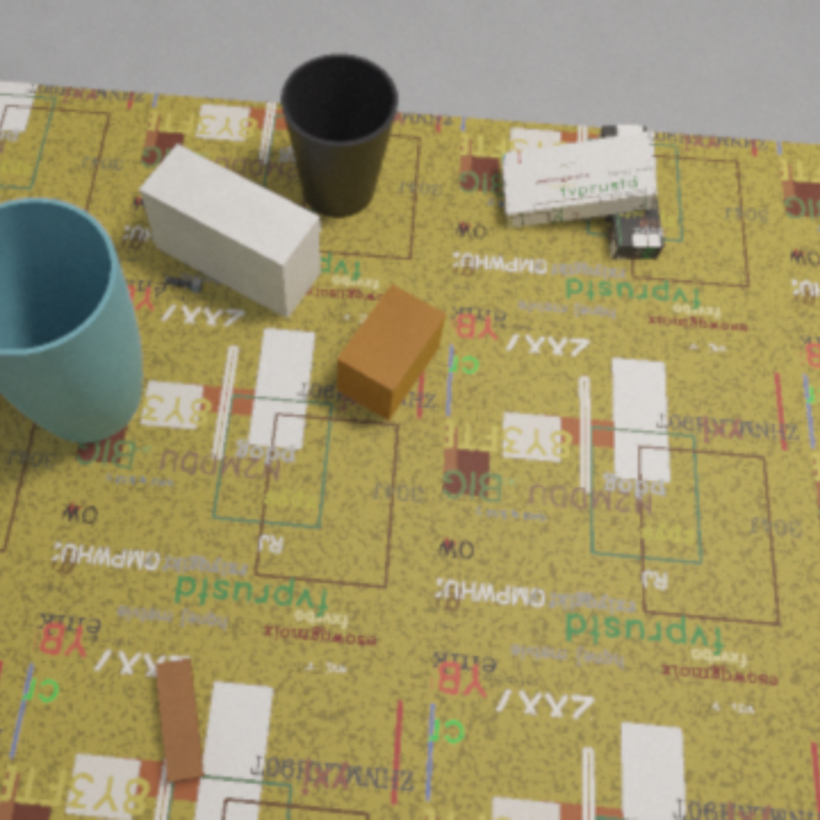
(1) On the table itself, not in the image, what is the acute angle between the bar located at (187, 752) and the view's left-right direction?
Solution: ~78°
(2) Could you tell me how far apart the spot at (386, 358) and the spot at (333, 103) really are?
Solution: ~19.5 cm
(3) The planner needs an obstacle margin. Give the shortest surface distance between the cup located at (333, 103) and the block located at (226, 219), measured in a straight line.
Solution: ~3.4 cm
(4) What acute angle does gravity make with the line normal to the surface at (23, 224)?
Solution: ~90°
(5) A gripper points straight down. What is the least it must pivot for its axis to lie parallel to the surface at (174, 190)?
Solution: ~89°
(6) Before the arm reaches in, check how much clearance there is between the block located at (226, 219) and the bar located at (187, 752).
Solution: ~23.4 cm
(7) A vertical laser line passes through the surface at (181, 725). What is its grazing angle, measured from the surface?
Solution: ~90°
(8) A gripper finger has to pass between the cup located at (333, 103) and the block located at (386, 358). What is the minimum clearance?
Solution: ~8.1 cm
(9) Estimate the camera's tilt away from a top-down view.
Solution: ~25°
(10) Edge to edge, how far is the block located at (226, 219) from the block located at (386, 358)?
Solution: ~5.8 cm
